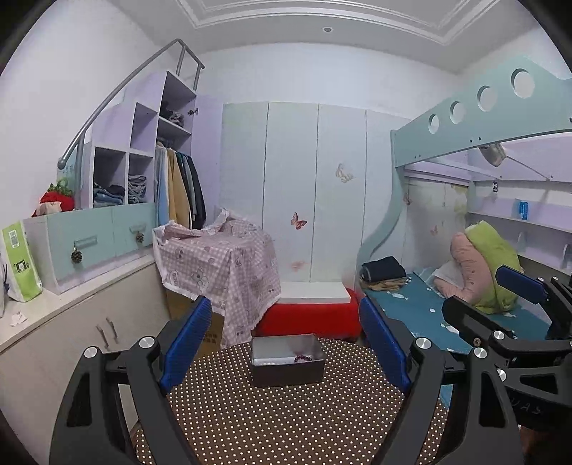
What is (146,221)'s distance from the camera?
1.057 m

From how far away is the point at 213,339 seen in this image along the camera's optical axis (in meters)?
1.122

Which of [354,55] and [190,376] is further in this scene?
[354,55]

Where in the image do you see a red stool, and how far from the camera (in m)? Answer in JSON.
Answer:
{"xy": [311, 318], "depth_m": 1.492}

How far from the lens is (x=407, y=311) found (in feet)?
3.870

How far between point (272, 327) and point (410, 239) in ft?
4.438

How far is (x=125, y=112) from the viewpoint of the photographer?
0.809m

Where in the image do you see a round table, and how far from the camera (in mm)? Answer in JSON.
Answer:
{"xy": [286, 422], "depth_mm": 288}

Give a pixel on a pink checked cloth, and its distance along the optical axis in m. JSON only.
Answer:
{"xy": [218, 265], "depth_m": 0.993}

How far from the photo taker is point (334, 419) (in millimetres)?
291

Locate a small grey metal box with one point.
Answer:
(288, 360)

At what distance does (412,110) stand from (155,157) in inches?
82.20

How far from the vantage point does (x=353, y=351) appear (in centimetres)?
48.9

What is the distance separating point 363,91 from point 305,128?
65.0 cm

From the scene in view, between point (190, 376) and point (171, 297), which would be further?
point (171, 297)

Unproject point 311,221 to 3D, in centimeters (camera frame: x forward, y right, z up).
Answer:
(173.8, 19.4, 14.2)

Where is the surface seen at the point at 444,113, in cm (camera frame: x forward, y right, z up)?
(80.3, 83.2, 66.8)

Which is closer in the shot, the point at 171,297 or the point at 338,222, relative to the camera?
the point at 171,297

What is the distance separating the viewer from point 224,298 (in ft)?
3.302

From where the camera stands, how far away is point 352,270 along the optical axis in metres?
1.802

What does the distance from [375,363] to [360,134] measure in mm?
1676

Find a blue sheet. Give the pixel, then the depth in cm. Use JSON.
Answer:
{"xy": [418, 308], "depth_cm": 119.8}
